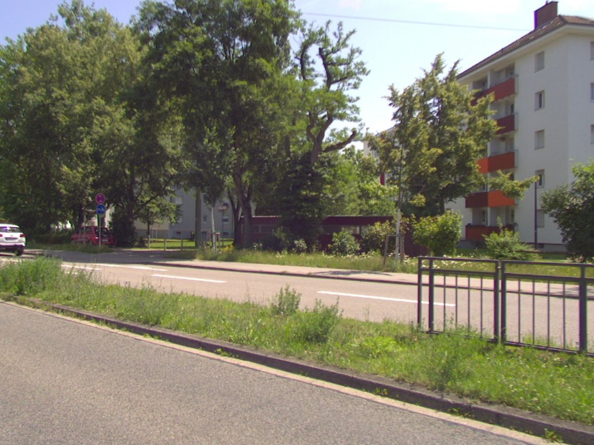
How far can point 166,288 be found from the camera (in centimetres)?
1080

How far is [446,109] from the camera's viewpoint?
94.3 feet

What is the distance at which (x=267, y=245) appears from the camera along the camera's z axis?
87.0 ft

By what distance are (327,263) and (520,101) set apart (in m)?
26.1

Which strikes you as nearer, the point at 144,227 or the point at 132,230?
the point at 132,230

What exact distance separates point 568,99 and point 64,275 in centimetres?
3410

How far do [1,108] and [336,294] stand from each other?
3858cm

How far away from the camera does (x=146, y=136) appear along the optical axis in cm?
2894

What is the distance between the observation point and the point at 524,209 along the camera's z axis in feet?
123

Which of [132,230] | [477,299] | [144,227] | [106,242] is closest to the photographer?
[477,299]

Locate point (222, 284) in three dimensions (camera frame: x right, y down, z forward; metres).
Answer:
(-1.89, 1.53, 12.45)

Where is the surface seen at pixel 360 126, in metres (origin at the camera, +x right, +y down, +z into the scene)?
(3.61, -5.44, 29.51)

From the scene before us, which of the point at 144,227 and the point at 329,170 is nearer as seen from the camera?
the point at 329,170

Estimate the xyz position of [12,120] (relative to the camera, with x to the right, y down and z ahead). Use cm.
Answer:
(-2379, -832, 3922)

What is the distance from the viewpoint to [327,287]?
1242 centimetres

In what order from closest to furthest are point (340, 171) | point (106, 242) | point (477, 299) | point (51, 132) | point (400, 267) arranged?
point (477, 299) → point (400, 267) → point (340, 171) → point (106, 242) → point (51, 132)

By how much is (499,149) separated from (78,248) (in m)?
32.1

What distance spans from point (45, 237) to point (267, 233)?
20.7 m

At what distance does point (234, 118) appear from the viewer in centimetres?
2611

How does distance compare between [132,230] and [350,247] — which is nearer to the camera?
[350,247]

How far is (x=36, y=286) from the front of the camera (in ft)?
29.2

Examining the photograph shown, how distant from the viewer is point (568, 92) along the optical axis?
3373cm

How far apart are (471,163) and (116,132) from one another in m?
21.1
